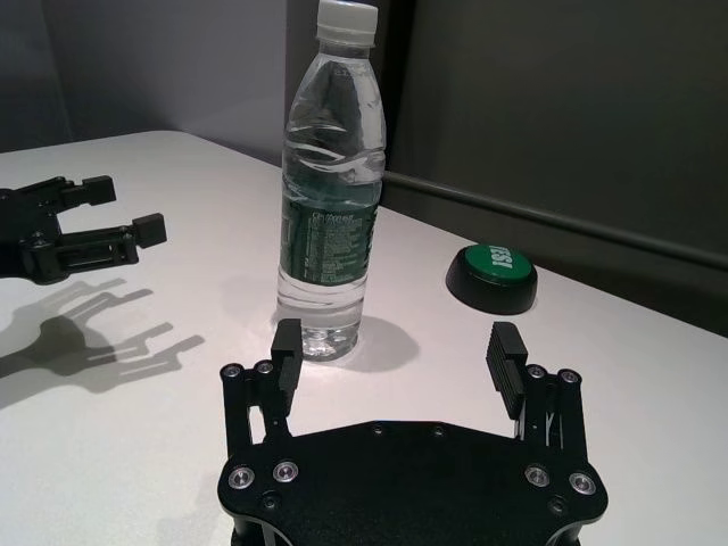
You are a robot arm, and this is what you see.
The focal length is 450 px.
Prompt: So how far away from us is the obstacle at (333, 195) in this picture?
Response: 25.2 centimeters.

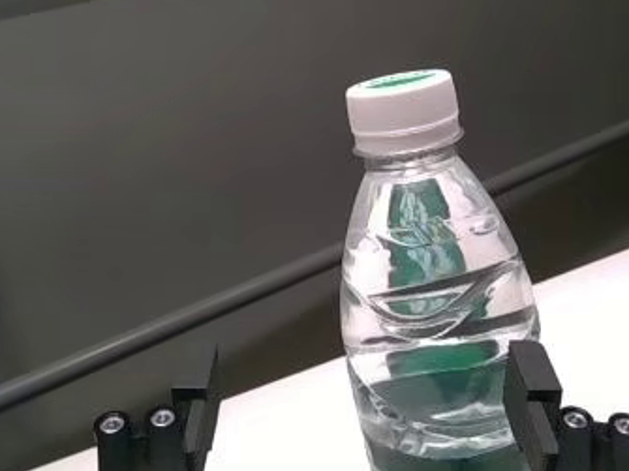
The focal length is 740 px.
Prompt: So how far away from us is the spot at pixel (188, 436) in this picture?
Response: 14.9 centimeters.

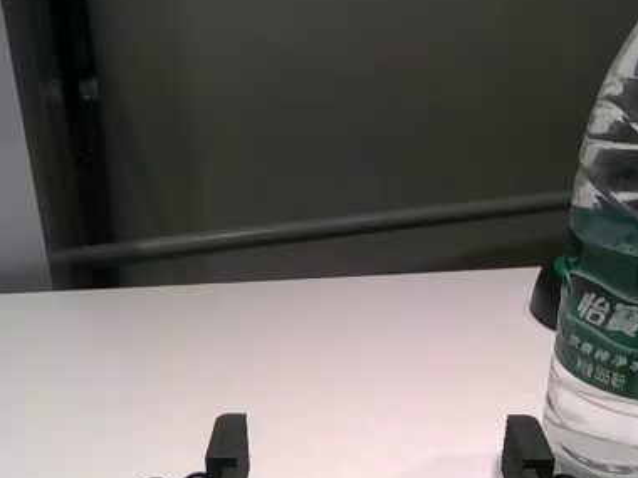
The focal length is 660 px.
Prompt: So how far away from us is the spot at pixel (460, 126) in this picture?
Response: 89.6 centimeters.

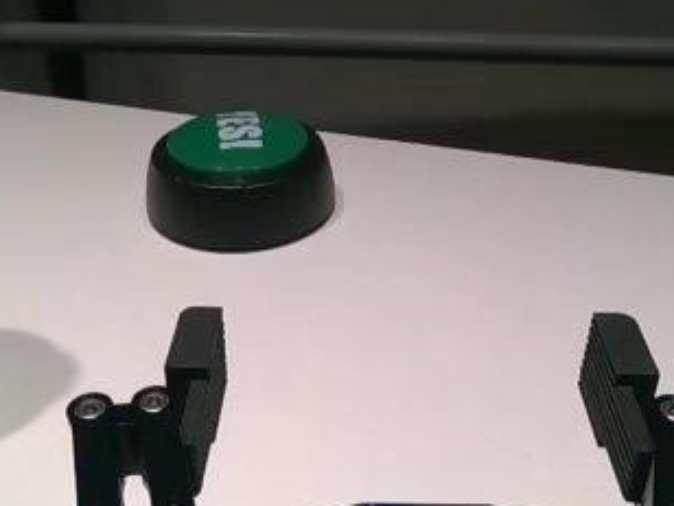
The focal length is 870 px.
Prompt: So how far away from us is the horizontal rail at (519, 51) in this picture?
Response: 69.1 centimeters.

